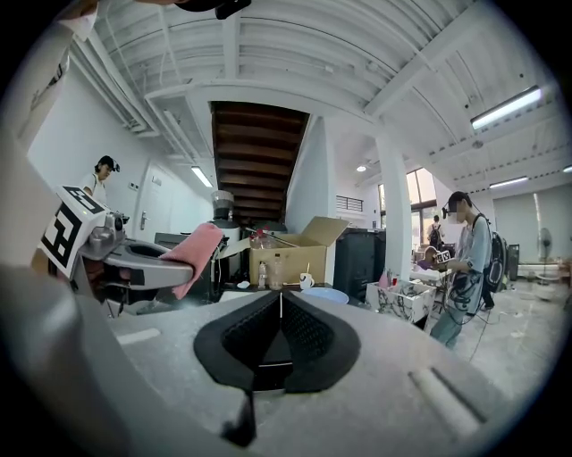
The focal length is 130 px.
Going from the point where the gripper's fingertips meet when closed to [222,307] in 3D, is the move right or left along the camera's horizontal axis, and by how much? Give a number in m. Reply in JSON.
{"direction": "left", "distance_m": 0.028}

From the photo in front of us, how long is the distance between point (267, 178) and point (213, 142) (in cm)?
104.1

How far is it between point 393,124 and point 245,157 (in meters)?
2.248

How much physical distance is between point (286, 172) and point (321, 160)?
0.807m

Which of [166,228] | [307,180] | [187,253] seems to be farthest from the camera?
[166,228]

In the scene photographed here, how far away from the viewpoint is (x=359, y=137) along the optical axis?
2.313m

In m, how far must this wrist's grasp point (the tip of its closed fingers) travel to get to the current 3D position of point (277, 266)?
0.759

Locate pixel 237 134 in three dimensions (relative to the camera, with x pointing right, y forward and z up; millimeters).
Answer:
(-606, 1529, 1218)

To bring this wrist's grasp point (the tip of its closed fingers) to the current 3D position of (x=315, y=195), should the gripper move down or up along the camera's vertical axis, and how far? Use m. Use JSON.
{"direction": "up", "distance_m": 0.425}

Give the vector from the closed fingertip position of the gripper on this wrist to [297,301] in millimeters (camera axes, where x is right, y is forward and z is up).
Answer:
(16, -19, 1)

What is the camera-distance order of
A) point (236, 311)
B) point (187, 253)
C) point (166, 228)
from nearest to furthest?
point (236, 311), point (187, 253), point (166, 228)

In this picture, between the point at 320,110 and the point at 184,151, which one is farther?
the point at 184,151

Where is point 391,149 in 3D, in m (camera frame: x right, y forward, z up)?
(1.327, 1.280, 0.959)

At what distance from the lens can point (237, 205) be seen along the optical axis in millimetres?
2525

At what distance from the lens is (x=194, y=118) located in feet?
4.155

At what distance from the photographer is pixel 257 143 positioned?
1.734 meters

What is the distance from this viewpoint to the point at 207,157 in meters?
2.359

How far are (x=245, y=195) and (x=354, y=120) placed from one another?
2041mm

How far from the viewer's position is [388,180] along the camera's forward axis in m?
1.366

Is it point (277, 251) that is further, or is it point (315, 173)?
point (315, 173)

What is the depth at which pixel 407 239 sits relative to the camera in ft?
3.859

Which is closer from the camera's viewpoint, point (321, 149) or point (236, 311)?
point (236, 311)

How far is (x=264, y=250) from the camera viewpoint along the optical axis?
0.865 meters

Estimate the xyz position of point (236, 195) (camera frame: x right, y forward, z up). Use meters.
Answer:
(-0.854, 2.355, 0.581)

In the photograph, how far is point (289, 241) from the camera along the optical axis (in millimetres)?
1427

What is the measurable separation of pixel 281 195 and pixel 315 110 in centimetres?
154.0

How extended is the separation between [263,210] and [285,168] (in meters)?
1.008
